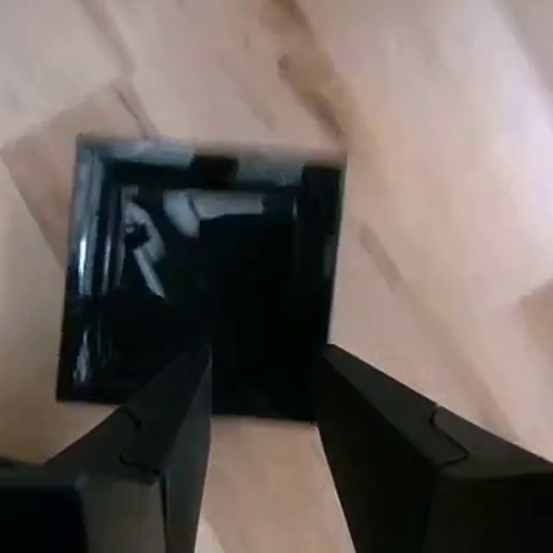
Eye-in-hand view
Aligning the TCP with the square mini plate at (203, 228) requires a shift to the left.
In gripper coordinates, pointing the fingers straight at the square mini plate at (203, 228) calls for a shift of 0.6 inches left and 0.9 inches up.
